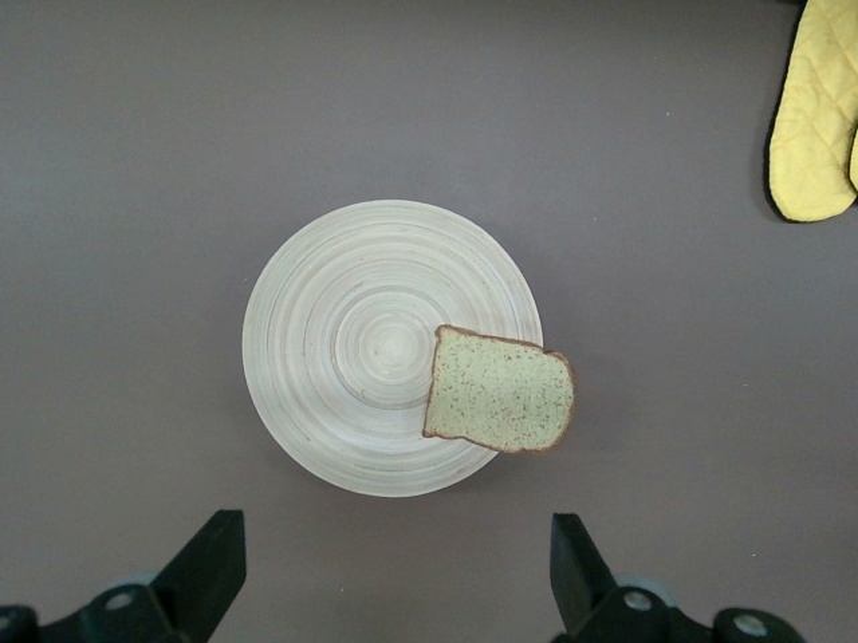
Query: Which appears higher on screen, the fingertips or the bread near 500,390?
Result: the bread near 500,390
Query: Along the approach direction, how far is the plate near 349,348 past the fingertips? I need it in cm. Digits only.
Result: 38.5
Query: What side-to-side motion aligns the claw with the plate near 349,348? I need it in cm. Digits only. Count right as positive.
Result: -7.9
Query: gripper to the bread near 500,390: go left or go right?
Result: right
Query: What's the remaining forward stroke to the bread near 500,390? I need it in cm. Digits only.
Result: 34.1
